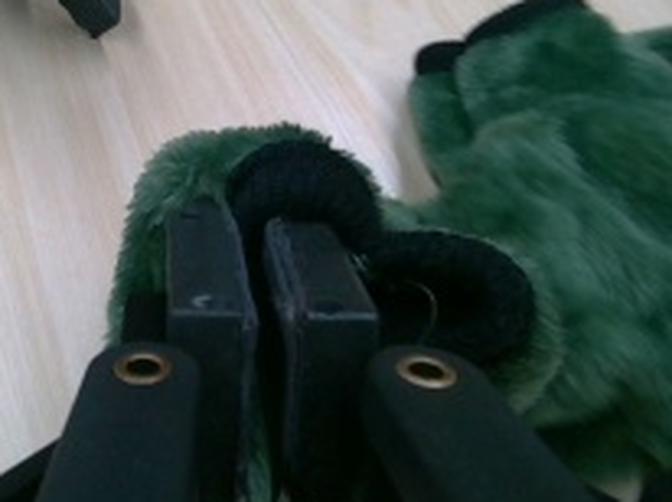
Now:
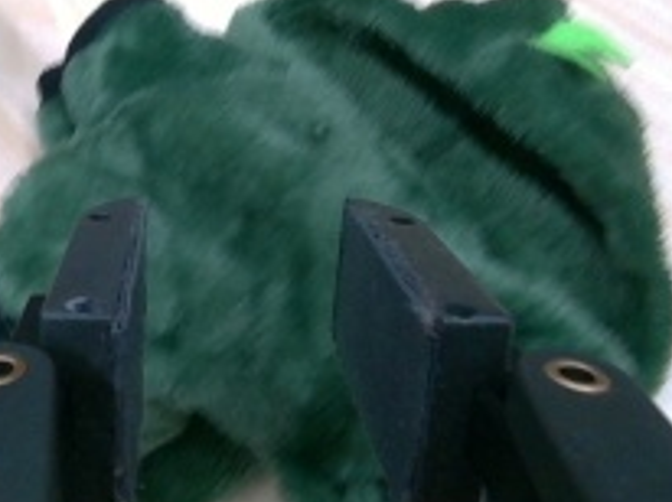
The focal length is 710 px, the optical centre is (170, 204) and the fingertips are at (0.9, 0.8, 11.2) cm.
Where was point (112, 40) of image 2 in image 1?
[540, 35]
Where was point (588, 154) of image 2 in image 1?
out of view
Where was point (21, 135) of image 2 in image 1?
[369, 101]
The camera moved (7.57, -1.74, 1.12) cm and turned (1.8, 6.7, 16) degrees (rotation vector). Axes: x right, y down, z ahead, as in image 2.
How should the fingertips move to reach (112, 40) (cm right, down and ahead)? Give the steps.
Same point in image 1: (540, 35)
Lens distortion: small
With the camera's turn undone = (540, 35) rotated by (-1.8, -6.7, -16) degrees = (385, -13)
Shift in x = 385 − 112 = 273 px
Pixels from centre = 385 − 170 = 215 px
Depth = (focal length × move right − pixels from centre × move ahead) / shift = (710 × 7.57 − 215 × 1.12) / 273 = (5374.7 − 240.8) / 273 = 5133.9 / 273 = 18.8 cm
Right of the camera = (x − centre x) × depth / focal length = (112 − 170) × 18.8 / 710 = -1.5 cm
Down from the camera = (y − centre y) × depth / focal length = (40 − 204) × 18.8 / 710 = -4.3 cm
From the fingertips = (right, down, depth) − fingertips = (-1.5, -4.3, 18.8) − (0.9, 0.8, 11.2) = (-2.4, -5.1, 7.6) cm
Between the fingers? no
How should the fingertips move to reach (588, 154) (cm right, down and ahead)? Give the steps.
Same point in image 1: out of view, so can't triangulate
Depth ≈ 16.2 cm
Right of the camera = (x − centre x) × depth / focal length = (588 − 170) × 16.2 / 710 = 9.5 cm
Down from the camera = (y − centre y) × depth / focal length = (154 − 204) × 16.2 / 710 = -1.1 cm
From the fingertips = (right, down, depth) − fingertips = (9.5, -1.1, 16.2) − (0.9, 0.8, 11.2) = (8.6, -1.9, 5.0) cm
Between the fingers? no
